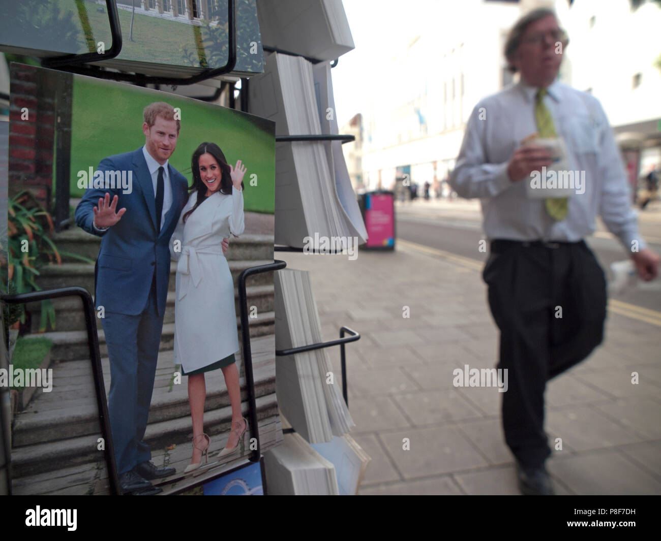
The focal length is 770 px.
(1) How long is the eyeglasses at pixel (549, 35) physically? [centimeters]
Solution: roughly 12.1 cm
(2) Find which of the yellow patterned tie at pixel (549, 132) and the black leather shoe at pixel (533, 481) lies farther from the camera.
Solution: the black leather shoe
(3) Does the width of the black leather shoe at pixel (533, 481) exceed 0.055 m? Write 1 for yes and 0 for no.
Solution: 1
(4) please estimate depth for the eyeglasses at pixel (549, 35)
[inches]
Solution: roughly 82.0 in
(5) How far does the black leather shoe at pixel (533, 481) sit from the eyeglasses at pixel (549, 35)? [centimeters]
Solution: roughly 158.2 cm
